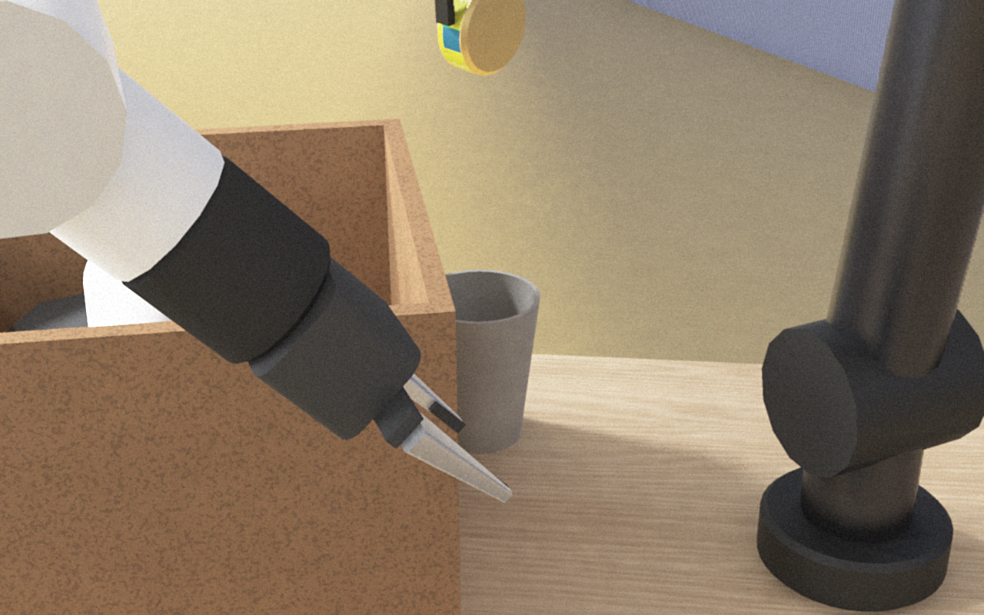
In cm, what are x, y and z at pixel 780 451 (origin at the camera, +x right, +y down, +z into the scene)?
(20.4, 10.2, 96.6)

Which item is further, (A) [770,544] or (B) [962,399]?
(A) [770,544]

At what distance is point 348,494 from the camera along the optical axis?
712mm

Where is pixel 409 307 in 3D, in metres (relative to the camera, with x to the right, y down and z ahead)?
(-0.041, 0.000, 0.679)

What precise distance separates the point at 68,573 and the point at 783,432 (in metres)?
0.410

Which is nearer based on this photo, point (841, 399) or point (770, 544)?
point (841, 399)

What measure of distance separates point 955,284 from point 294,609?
39.7cm

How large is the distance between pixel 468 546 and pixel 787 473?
0.688 ft

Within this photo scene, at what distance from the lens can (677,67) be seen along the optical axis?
13.585 ft

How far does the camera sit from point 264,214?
1.555 feet

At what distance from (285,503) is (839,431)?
307mm

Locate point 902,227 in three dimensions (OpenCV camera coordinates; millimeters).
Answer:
(213, -42, 711)

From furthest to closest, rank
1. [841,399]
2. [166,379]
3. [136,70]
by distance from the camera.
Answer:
[136,70], [841,399], [166,379]

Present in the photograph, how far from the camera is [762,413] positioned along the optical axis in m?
1.013

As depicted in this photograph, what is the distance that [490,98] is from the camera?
152.63 inches

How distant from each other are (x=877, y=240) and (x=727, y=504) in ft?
0.829

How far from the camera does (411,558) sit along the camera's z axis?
2.415ft

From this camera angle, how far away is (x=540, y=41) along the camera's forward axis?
14.464 ft

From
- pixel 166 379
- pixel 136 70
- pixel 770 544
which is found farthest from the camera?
pixel 136 70

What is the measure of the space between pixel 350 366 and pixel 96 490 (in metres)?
0.260

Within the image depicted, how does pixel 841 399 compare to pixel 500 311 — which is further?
pixel 500 311

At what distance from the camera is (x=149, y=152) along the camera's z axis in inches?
17.57

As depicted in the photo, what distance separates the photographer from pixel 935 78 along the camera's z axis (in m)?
0.667
